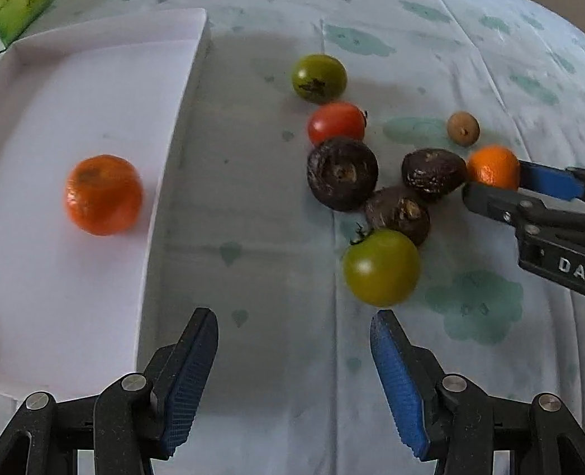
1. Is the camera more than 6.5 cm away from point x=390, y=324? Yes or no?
Yes.
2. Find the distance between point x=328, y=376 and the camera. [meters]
0.151
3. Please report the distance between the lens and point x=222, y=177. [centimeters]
19.3
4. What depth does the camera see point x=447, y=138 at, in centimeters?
22.4
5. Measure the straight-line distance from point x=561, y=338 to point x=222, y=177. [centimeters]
23.8
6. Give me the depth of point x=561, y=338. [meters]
0.164
